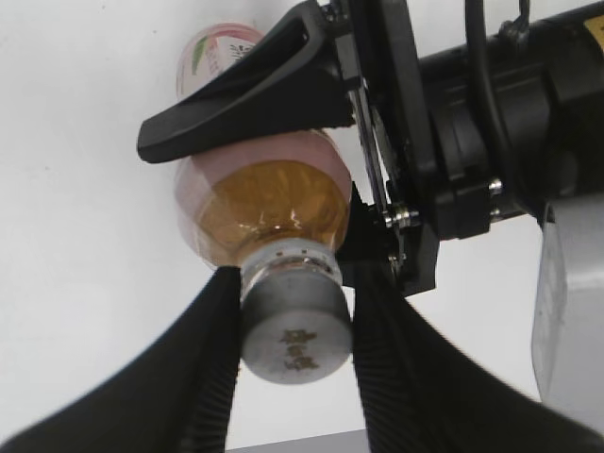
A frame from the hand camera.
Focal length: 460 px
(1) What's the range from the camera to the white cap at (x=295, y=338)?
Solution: 110 millimetres
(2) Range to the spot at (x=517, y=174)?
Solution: 136 millimetres
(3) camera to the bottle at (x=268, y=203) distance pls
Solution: 133 millimetres
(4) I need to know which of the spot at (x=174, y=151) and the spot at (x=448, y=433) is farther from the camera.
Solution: the spot at (x=174, y=151)
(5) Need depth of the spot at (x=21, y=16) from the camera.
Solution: 250 millimetres
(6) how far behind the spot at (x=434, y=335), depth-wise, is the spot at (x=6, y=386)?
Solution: 287 millimetres
